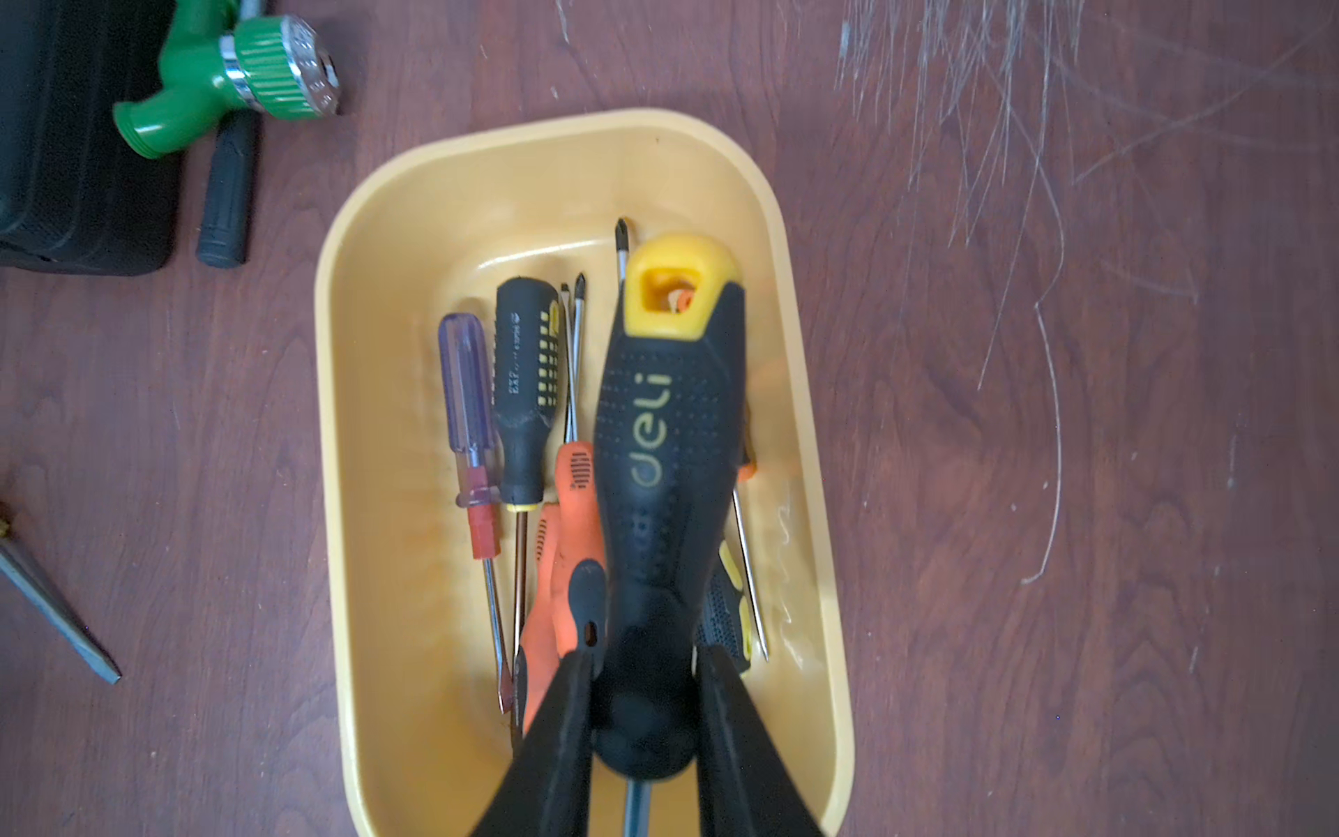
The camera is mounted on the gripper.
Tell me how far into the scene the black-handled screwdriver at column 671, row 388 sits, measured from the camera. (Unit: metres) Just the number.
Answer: 0.084
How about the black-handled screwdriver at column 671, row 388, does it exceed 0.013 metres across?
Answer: Yes
